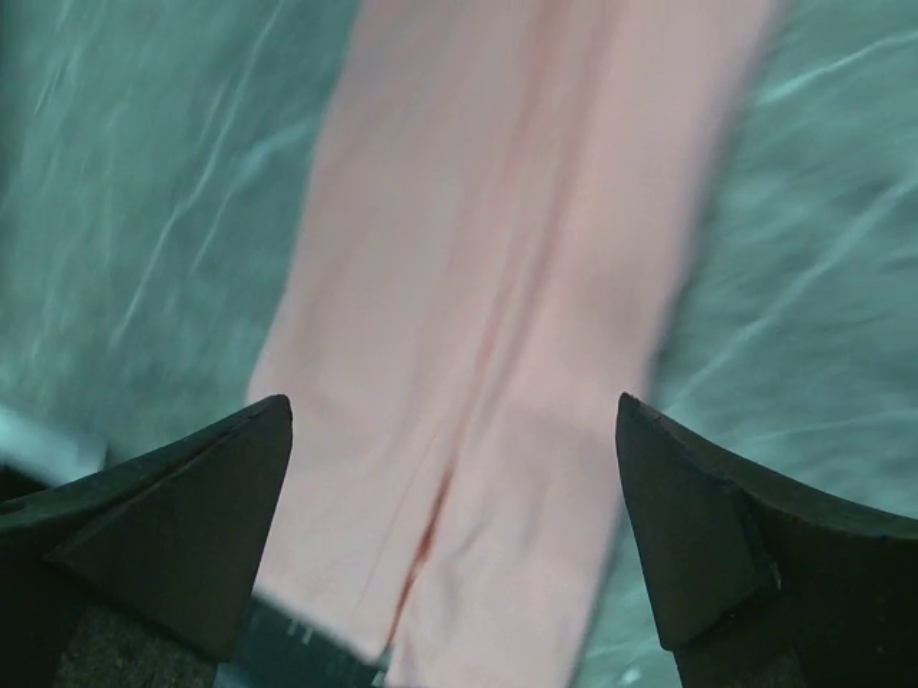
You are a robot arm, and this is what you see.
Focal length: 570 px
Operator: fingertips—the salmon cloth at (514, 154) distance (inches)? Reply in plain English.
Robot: Roughly 6.4 inches.
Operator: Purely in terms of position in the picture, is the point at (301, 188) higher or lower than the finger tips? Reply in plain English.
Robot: The point at (301, 188) is higher in the picture.
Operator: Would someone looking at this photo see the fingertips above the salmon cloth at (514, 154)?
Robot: No.
